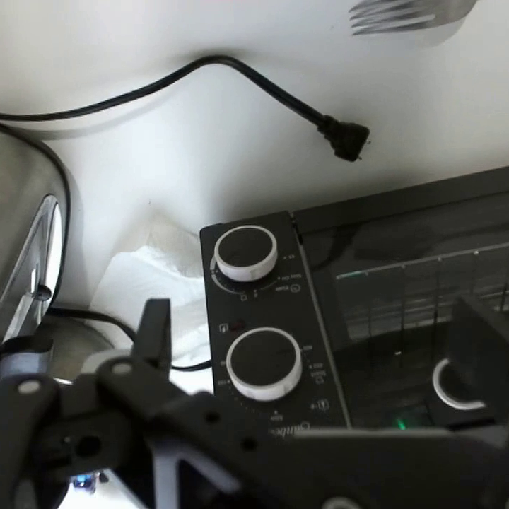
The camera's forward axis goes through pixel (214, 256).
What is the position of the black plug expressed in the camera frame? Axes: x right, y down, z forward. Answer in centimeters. (8.7, -8.4, 35.0)
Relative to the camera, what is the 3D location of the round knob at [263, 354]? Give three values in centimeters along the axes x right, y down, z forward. (2.8, 5.6, 29.9)
